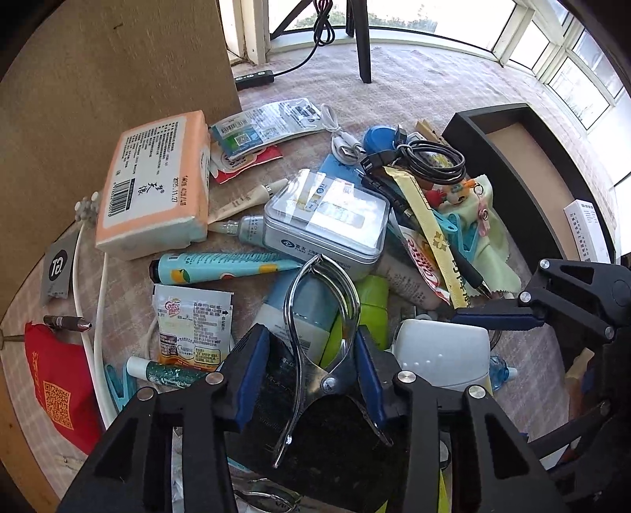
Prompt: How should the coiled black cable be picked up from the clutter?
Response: Grip the bundled coil and lift slowly to avoid snagging.

Prompt: how far away is the shiny metal clip at 330,382 from the camera in this shot
Round it. Write numbers in words.
Response: Eleven centimetres

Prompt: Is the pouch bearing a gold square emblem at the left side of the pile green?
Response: No, it is red.

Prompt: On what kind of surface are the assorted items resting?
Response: They are resting on a surface covered with a pale, patterned cloth.

